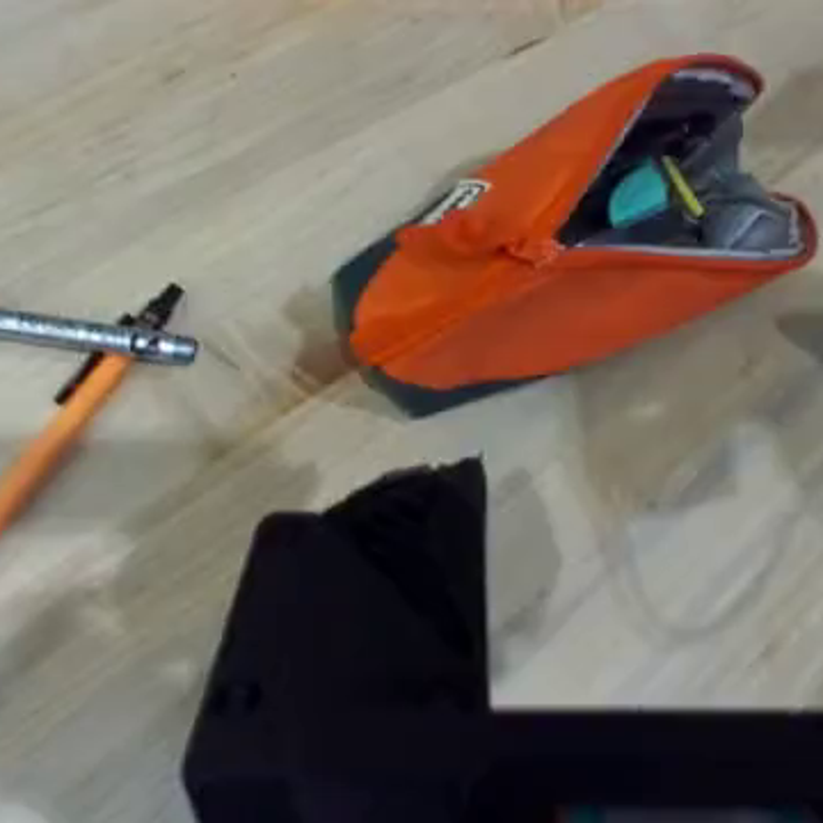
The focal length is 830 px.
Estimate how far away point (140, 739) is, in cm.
31.9
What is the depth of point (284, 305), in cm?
36.2
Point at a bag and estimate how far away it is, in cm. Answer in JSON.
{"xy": [570, 254], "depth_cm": 31.1}
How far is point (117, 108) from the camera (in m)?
0.342
